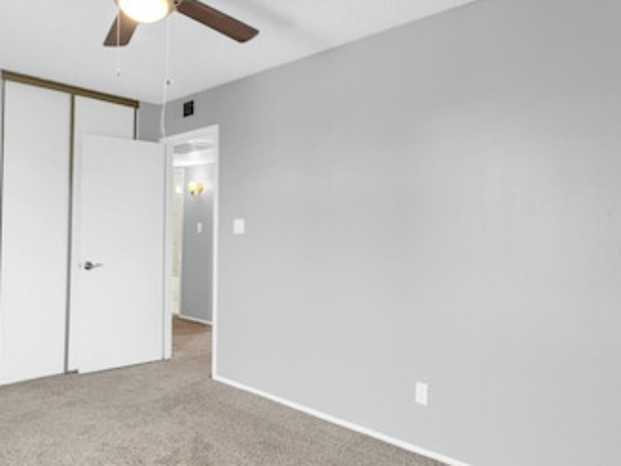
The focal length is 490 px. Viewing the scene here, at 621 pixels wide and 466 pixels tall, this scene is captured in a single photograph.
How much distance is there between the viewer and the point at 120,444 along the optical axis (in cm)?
280

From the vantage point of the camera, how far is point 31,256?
150 inches

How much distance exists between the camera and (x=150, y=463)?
8.54ft

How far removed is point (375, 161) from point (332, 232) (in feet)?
1.83

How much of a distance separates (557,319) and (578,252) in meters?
0.33

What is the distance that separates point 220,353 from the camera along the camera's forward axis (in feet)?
13.6

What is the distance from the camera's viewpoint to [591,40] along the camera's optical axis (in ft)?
8.06

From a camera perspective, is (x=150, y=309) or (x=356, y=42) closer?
(x=356, y=42)

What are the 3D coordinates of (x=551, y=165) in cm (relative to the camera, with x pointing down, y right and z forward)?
(-33, 116, 256)

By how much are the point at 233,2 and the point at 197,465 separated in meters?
2.54

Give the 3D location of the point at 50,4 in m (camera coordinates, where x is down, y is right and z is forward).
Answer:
(-1.30, -1.48, 2.60)

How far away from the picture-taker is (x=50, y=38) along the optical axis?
3.07 m

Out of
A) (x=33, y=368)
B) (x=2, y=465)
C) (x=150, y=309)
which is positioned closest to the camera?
(x=2, y=465)

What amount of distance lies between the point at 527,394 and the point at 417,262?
86 cm

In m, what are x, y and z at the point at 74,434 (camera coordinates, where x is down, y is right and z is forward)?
(1.23, -1.45, 2.89)

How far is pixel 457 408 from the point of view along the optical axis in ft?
9.33

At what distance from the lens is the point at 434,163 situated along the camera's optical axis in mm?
2946

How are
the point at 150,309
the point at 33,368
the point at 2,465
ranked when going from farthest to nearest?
the point at 150,309, the point at 33,368, the point at 2,465

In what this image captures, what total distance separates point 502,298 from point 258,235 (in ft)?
6.07

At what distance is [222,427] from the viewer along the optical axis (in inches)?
124

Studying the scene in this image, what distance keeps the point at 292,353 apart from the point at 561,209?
200cm

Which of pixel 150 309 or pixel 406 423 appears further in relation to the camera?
pixel 150 309

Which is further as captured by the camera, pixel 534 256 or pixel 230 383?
pixel 230 383
